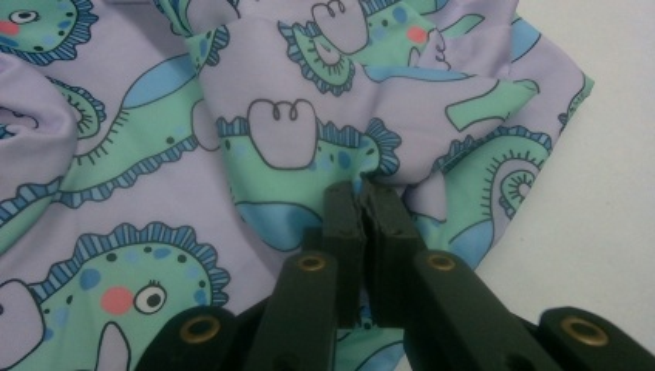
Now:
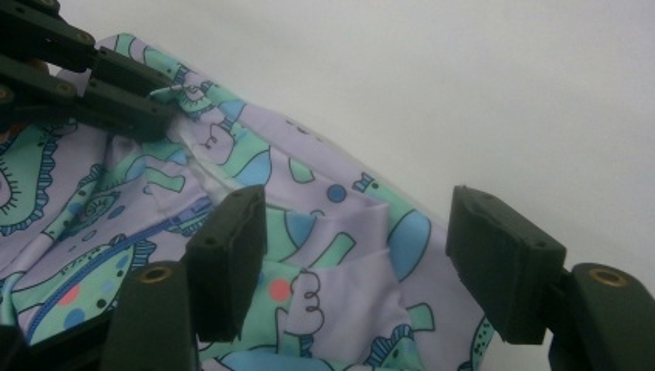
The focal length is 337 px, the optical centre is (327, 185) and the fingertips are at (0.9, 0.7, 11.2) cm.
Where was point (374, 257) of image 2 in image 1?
[502, 28]
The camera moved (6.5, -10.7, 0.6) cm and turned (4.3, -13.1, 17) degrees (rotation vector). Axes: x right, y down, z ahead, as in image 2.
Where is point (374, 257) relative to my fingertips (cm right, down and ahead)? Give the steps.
Match in image 1: (502, 28)
Lens distortion: small
Corrected for the turn = (502, 28) rotated by (-4.3, 13.1, -17) degrees = (544, -22)
Shift in y = -22 − 257 = -279 px
Pixels from centre = -22 − 185 = -207 px
Depth = (focal length × move down − pixels from centre × move ahead) / shift = (337 × (-10.7) − (-207) × 0.6) / (-279) = (-3605.9 − (-124.2)) / (-279) = -3481.7 / (-279) = 12.5 cm
Right of the camera = (x − centre x) × depth / focal length = (374 − 327) × 12.5 / 337 = 1.7 cm
Down from the camera = (y − centre y) × depth / focal length = (257 − 185) × 12.5 / 337 = 2.7 cm
Offset = (right, down, depth) − fingertips = (1.7, 2.7, 12.5) − (0.9, 0.7, 11.2) = (0.8, 2.0, 1.3) cm
Between the fingers? no
